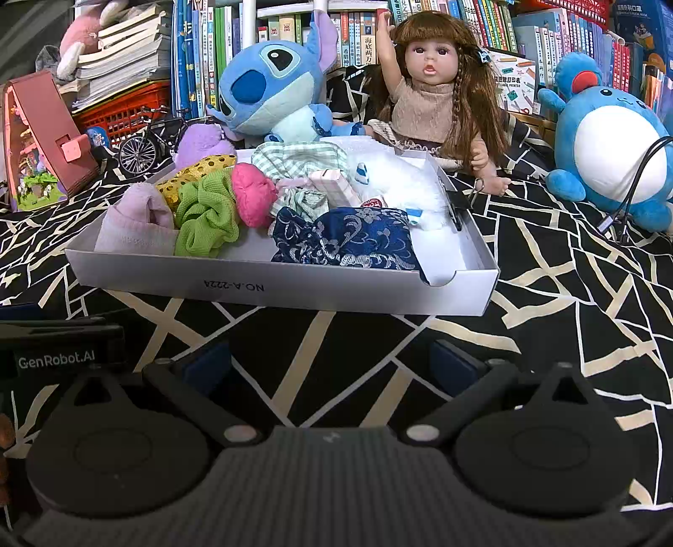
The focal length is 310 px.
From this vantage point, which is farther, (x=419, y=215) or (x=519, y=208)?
(x=519, y=208)

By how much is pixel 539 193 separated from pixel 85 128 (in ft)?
2.507

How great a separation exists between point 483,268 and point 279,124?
303mm

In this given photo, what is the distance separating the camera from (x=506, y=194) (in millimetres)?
328

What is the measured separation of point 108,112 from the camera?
15.79 inches

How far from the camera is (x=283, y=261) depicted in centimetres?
17.9

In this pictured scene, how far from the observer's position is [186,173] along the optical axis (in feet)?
0.928

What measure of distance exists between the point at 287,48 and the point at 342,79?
122 mm

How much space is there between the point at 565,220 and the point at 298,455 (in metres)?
0.353

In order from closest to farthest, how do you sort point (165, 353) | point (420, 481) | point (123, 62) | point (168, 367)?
1. point (420, 481)
2. point (168, 367)
3. point (165, 353)
4. point (123, 62)

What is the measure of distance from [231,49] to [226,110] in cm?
15.5

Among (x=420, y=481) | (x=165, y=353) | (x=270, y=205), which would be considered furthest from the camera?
(x=270, y=205)

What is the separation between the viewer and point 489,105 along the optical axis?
0.301m

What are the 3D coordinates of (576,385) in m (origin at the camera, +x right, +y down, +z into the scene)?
(0.066, 0.032, 0.061)

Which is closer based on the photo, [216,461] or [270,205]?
[216,461]

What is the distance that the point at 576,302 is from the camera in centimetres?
17.5

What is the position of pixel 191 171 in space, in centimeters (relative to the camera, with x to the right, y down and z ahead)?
(-13.8, -9.4, 27.4)

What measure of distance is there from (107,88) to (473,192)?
22.95 inches

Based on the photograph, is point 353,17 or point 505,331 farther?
point 353,17

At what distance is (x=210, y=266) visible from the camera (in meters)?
0.165

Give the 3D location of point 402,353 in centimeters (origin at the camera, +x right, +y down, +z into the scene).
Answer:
(3.6, 4.4, 15.3)

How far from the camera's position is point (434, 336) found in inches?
6.37

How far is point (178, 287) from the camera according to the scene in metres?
0.179
